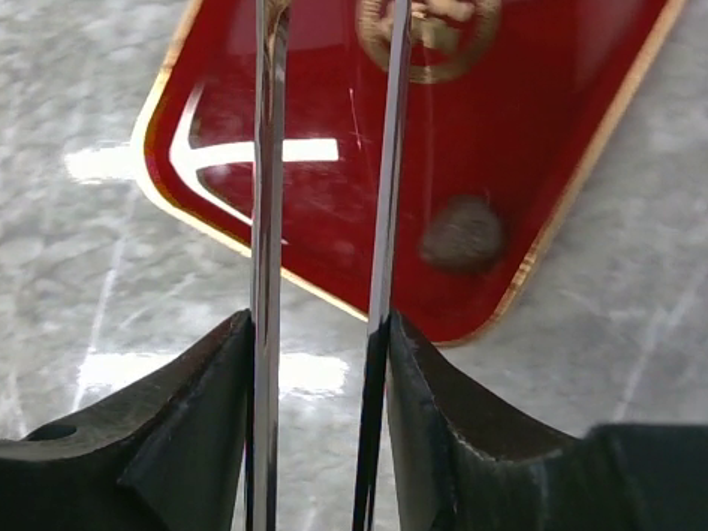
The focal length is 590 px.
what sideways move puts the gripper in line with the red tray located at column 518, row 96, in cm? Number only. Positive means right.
+7.6

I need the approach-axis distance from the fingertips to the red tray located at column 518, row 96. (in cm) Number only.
11.7

